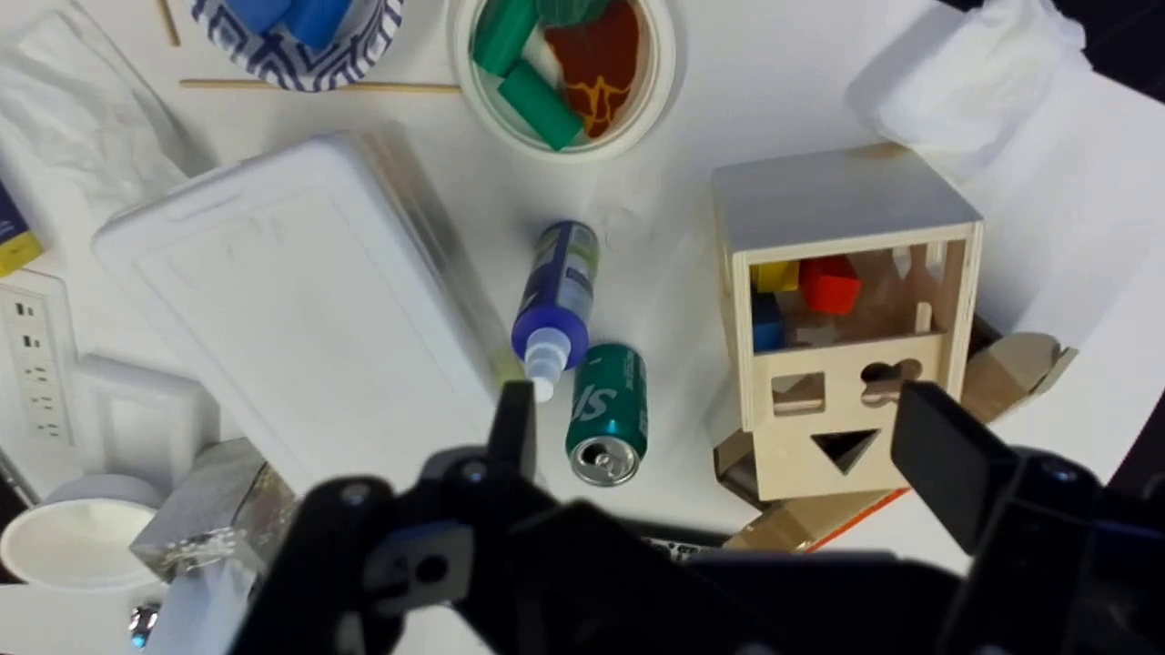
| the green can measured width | 6.1 centimeters |
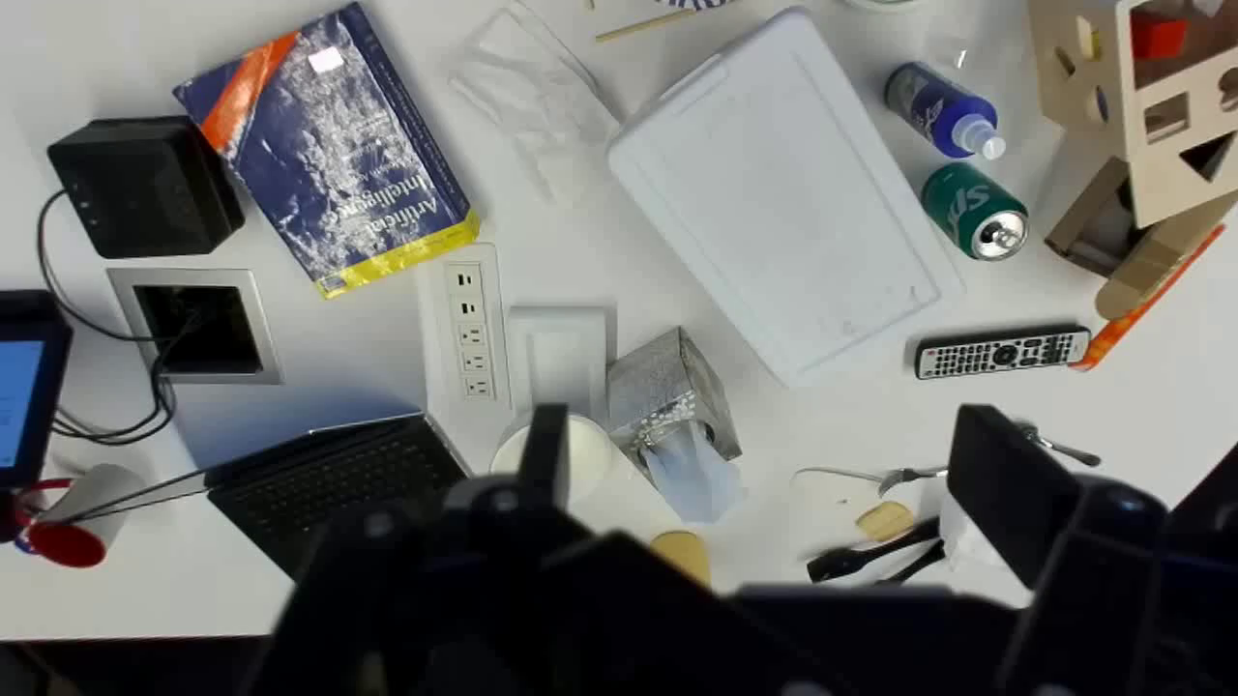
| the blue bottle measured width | 4.9 centimeters |
